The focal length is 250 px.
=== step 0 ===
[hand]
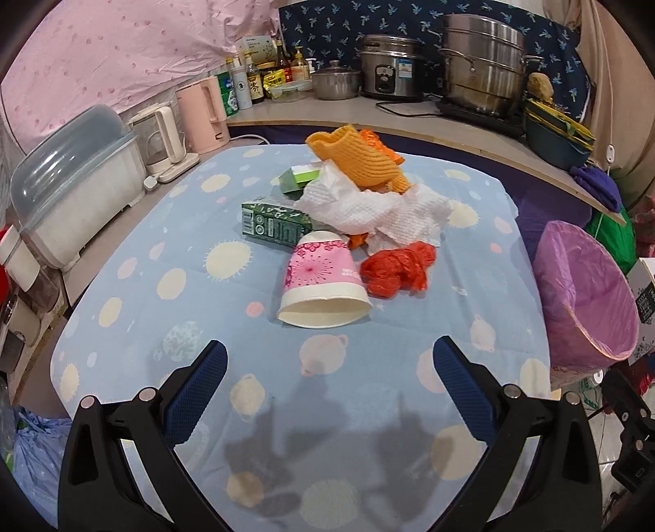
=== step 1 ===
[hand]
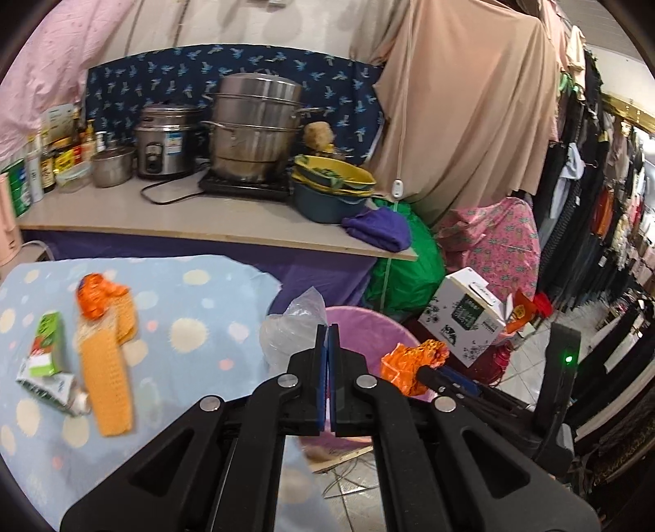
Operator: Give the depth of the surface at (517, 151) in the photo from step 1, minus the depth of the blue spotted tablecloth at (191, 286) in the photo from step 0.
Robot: 19.8 inches
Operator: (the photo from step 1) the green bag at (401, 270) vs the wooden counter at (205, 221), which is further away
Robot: The green bag
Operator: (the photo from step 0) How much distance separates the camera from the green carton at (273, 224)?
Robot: 11.3 inches
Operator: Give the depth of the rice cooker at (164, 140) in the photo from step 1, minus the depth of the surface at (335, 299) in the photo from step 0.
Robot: 15.6 inches
